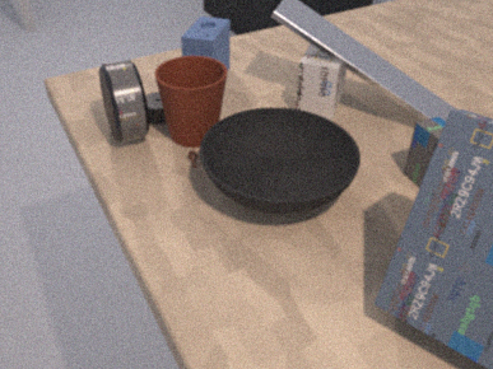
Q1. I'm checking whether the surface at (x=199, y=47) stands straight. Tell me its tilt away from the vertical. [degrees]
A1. approx. 0 deg

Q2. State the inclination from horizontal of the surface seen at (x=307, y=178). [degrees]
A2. approx. 2 deg

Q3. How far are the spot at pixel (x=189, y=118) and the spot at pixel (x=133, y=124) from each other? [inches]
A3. approx. 2.2 inches

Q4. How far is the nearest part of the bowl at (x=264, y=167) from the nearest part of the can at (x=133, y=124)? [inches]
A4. approx. 2.7 inches

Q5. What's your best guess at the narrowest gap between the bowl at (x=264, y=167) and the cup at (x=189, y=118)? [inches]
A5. approx. 0.6 inches

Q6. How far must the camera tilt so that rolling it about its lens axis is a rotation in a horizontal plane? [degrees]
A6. approx. 50 deg

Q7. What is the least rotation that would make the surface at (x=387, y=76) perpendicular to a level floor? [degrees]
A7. approx. 62 deg

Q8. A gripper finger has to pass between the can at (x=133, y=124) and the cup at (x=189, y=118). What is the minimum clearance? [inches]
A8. approx. 0.5 inches

